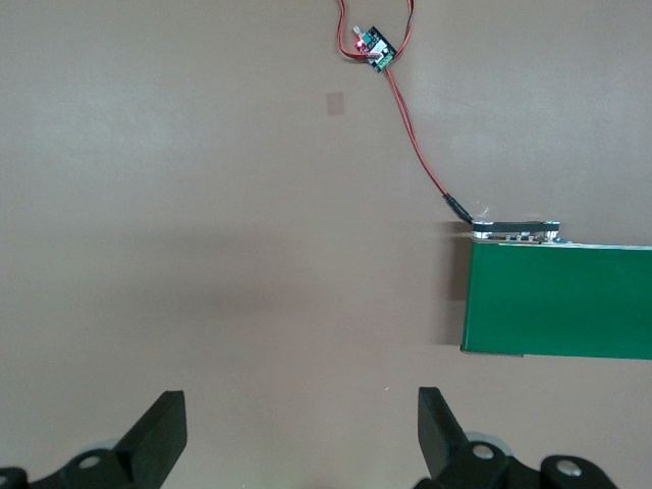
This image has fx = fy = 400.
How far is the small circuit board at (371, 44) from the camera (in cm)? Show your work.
Real size: about 6.6 cm
Edges: (355, 26), (388, 63)
Size in the image = sqrt((388 - 355)^2 + (63 - 26)^2) = 50 px
Depth = focal length * real size / size in the image = 400 * 6.6 / 50 = 52.8 cm
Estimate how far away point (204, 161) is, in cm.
57.2
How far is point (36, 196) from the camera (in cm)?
59.9
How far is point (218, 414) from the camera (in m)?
0.653
